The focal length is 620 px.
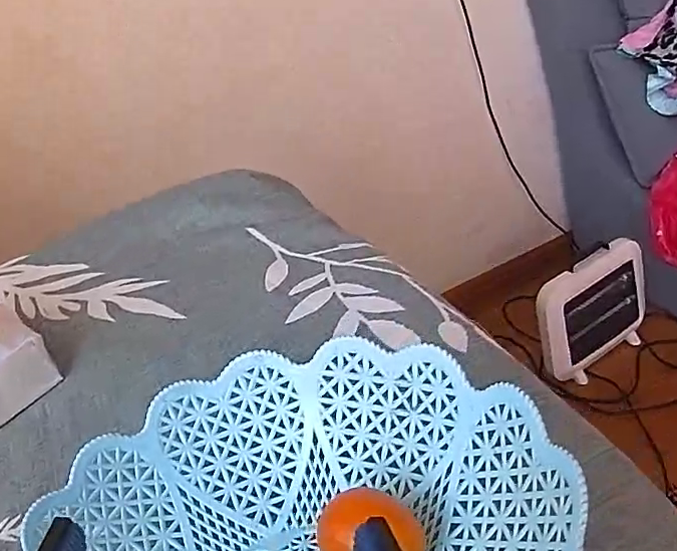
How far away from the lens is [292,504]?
251 millimetres

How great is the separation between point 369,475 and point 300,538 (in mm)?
39

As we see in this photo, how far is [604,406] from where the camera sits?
119.4cm

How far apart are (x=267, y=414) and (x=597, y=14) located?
1409 millimetres

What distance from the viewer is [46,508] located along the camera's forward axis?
0.221 metres

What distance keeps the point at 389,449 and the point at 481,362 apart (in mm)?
83

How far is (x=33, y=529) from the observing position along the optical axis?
21.3cm

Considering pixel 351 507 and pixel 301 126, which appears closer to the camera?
pixel 351 507

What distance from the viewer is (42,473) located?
1.027ft

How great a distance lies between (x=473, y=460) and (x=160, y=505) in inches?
5.34

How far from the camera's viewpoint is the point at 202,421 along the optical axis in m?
0.261

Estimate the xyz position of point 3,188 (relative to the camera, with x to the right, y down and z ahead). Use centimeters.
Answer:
(-62.7, -18.8, 105.2)

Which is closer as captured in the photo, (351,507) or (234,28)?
(351,507)

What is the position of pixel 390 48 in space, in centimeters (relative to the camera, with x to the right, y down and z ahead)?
(12.8, -49.2, 128.0)

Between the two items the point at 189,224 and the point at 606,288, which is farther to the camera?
the point at 606,288

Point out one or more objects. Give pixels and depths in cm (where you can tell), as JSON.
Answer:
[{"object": "small heater", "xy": [593, 313], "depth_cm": 124.4}, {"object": "small orange fruit", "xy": [347, 524]}]

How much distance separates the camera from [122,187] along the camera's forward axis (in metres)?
1.152

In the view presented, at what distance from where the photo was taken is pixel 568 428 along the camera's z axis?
0.842 feet
